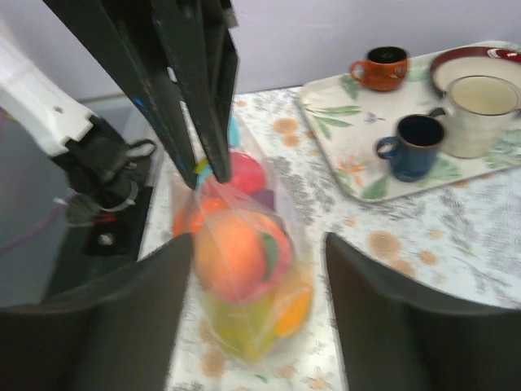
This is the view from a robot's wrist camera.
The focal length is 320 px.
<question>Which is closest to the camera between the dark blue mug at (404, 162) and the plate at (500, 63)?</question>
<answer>Pretty sure it's the dark blue mug.</answer>
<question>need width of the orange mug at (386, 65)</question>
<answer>Somewhere near 3.9 inches.</answer>
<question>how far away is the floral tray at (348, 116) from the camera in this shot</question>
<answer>Roughly 22.5 inches from the viewpoint.</answer>
